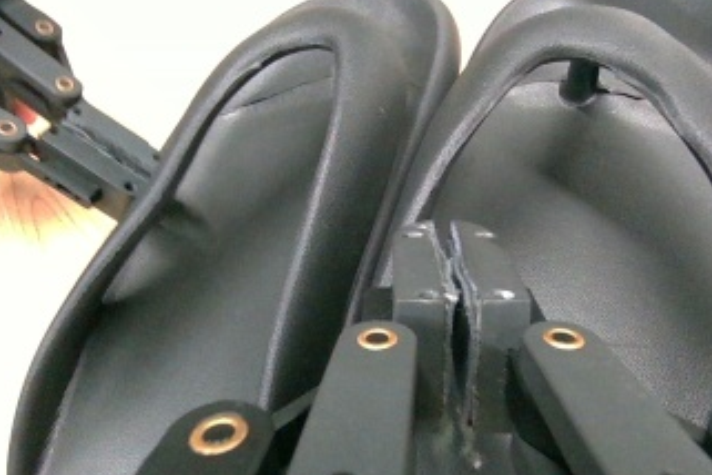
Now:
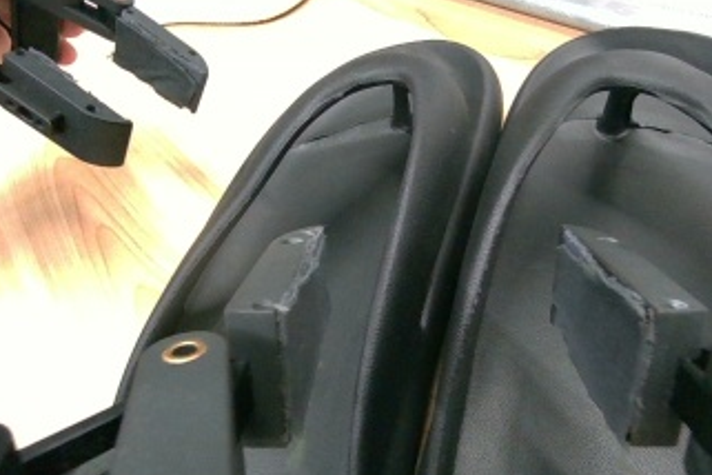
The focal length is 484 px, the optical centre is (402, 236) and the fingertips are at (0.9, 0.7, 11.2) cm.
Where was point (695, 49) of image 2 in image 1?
out of view
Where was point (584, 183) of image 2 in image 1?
[539, 159]
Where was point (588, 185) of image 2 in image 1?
[544, 162]
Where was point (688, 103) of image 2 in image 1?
[646, 84]
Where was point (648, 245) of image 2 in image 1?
[600, 236]
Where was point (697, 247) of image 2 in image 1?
[656, 242]
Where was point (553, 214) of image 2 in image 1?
[500, 196]
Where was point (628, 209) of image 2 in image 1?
[585, 193]
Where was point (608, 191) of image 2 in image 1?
[565, 171]
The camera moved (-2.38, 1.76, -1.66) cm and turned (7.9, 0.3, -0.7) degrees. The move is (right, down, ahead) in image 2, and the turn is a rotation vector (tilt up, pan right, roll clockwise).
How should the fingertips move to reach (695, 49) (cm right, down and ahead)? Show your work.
Same point in image 1: out of view, so can't triangulate
Depth ~ 18.6 cm
Right of the camera ~ 11.4 cm
Down from the camera ~ -7.3 cm
Offset = (right, down, depth) - fingertips = (11.4, -7.3, 18.6) - (0.9, 0.7, 11.2) = (10.5, -8.0, 7.4) cm
Between the fingers? no
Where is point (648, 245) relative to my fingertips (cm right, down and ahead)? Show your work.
Same point in image 1: (600, 236)
Lens distortion: small
With the camera's turn undone = (600, 236) rotated by (-7.9, -0.3, 0.7) degrees = (599, 306)
Disparity in y = 306 - 245 = 61 px
Pixels from centre = 306 - 236 = 70 px
Depth = (focal length * move down - pixels from centre * move ahead) / disparity = (484 * 1.76 - 70 * (-1.66)) / 61 = (851.84 - (-116.2)) / 61 = 968.04 / 61 = 15.9 cm
Right of the camera = (x - centre x) * depth / focal length = (648 - 402) * 15.9 / 484 = 8.1 cm
Down from the camera = (y - centre y) * depth / focal length = (245 - 236) * 15.9 / 484 = 0.3 cm
Offset = (right, down, depth) - fingertips = (8.1, 0.3, 15.9) - (0.9, 0.7, 11.2) = (7.2, -0.4, 4.7) cm
Between the fingers? no
